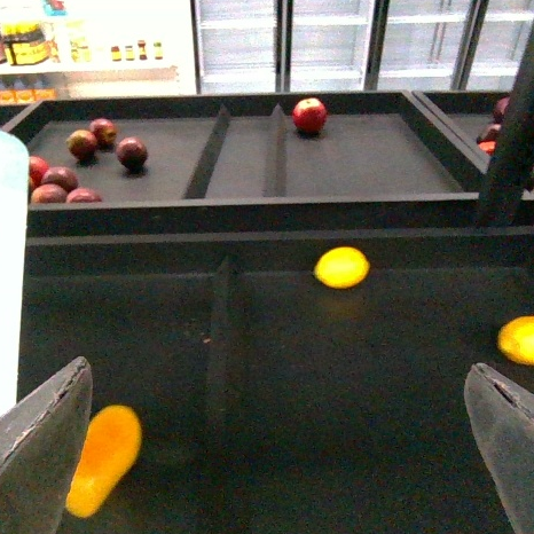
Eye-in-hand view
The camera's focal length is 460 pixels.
**A mislabeled point sits on the small plump bright-yellow lemon seen at 343,267 although it was supposed to mark the low divider seen at 220,328. Is the mistake an offset to the left or right? Format: JSON**
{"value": "right"}

**Would the elongated yellow-orange mango seen at 104,460 need a longer hook than the small plump bright-yellow lemon seen at 343,267 to pull it in to the camera? Format: JSON**
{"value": "no"}

**Which horizontal direction in the image must a gripper holding the elongated yellow-orange mango seen at 104,460 go to deliver it to the small plump bright-yellow lemon seen at 343,267, right or left? Format: JSON**
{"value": "right"}

**If paper is unrolled rightward across the image from beyond both, which of the elongated yellow-orange mango seen at 104,460 or the low divider seen at 220,328 vanishes under it second? Format: JSON**
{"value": "the low divider"}

**Would the small plump bright-yellow lemon seen at 343,267 lead if the small plump bright-yellow lemon seen at 343,267 and the elongated yellow-orange mango seen at 104,460 got reeled in toward the camera together? Format: JSON**
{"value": "no"}

